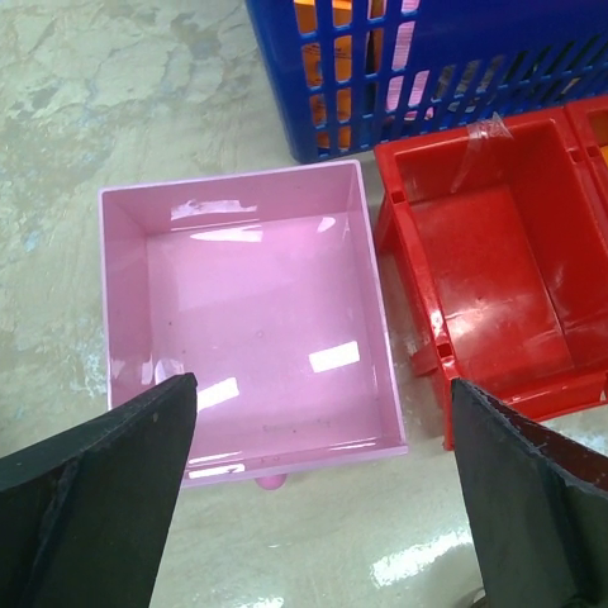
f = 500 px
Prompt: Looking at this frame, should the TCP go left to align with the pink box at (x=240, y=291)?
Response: yes

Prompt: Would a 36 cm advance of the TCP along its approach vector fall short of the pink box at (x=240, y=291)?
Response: no

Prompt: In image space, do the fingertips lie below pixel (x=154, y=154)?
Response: yes

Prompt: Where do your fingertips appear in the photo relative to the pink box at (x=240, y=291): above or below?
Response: below

